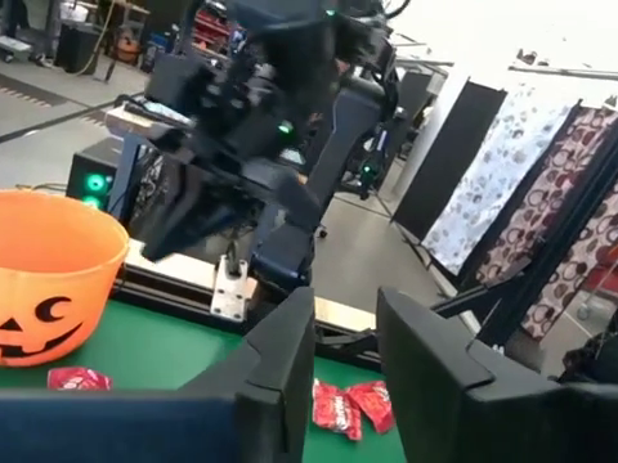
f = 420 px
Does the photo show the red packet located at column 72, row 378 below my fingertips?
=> Yes.
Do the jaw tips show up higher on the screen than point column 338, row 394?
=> Yes.
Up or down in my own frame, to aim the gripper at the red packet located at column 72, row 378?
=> The gripper should go down.
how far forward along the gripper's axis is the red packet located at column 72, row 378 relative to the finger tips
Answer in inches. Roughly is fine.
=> 9 in or so.
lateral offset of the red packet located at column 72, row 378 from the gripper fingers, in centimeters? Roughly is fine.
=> Looks like 25 cm left.
